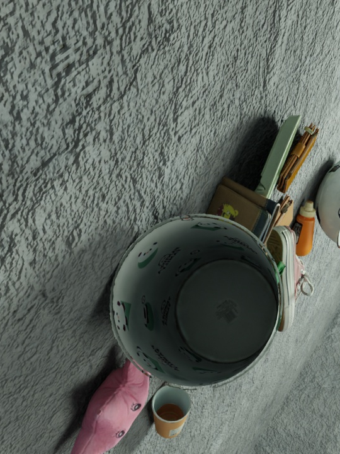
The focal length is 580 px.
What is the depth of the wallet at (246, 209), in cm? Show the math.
Opposite edges: (213, 193), (270, 222)
Physical size ~ 10.3 cm
Size in the image = sqrt((270 - 213)**2 + (222 - 193)**2) = 64 px
Depth = focal length * physical size / size in the image = 580 * 10.3 / 64 = 93.3 cm
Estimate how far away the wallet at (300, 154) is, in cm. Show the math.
Opposite edges: (315, 125), (277, 190)
Physical size ~ 15.3 cm
Size in the image = sqrt((315 - 277)**2 + (190 - 125)**2) = 75 px
Depth = focal length * physical size / size in the image = 580 * 15.3 / 75 = 118.3 cm
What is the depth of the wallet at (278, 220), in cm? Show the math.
Opposite edges: (287, 194), (268, 249)
Physical size ~ 13.1 cm
Size in the image = sqrt((287 - 268)**2 + (249 - 194)**2) = 58 px
Depth = focal length * physical size / size in the image = 580 * 13.1 / 58 = 131.0 cm
